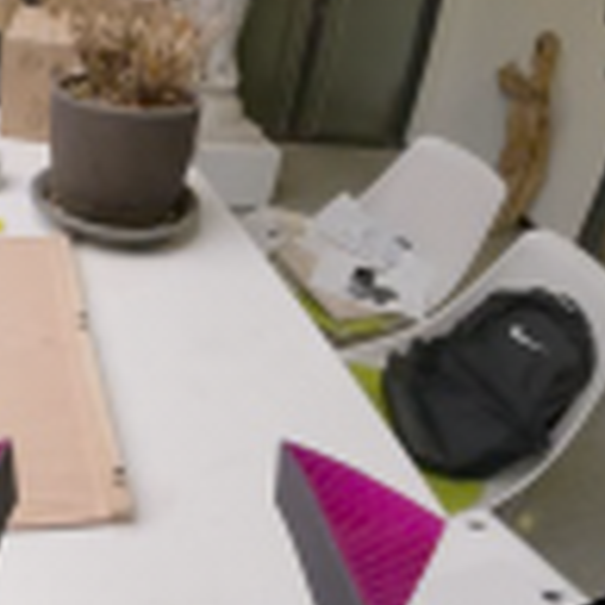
[INFO] 3D dist the black bag at pixel (483,383) to the white table at pixel (202,470): 0.71 m
[INFO] 3D dist the point at (514,121) to the point at (589,84): 0.64 m
[INFO] 3D dist the point at (121,290) to the point at (302,15): 3.12 m
[INFO] 3D dist the point at (452,71) to the point at (165,196): 3.79 m
[INFO] larger camera distance the white table at pixel (202,470) or the black bag at pixel (483,383): the black bag
[INFO] camera range to the point at (514,121): 3.33 m
